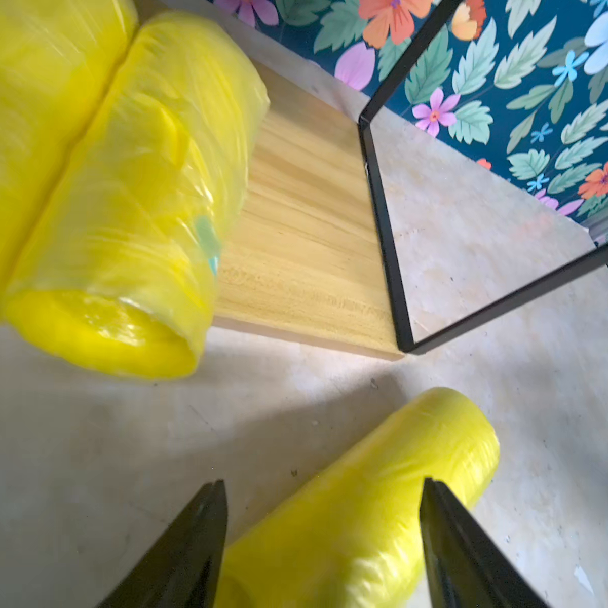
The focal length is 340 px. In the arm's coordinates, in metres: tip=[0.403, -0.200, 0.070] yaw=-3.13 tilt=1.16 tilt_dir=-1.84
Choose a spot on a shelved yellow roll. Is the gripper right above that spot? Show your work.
Shelved yellow roll: pixel (111, 294)
Where the gripper would land: (300, 505)
Gap right in the image ≈ -0.066 m
Gap up in the image ≈ 0.033 m
Image right, in the arm's axes = (cos(yaw), sin(yaw)) = (cos(-3.13), sin(-3.13)) = (-1.000, -0.012)
Image up, in the arm's axes = (-sin(yaw), cos(yaw)) = (0.012, -1.000)
Move = gap right × image right + gap up × image up = -0.066 × (-1.000, -0.012) + 0.033 × (0.012, -1.000) = (0.066, -0.032) m
Goal = tip + move = (0.403, -0.200) + (0.066, -0.032) = (0.469, -0.232) m
Distance to move = √(0.066² + (-0.032)²) = 0.073 m
Lined up (within 0.02 m)? 0.073 ≥ 0.02, so no
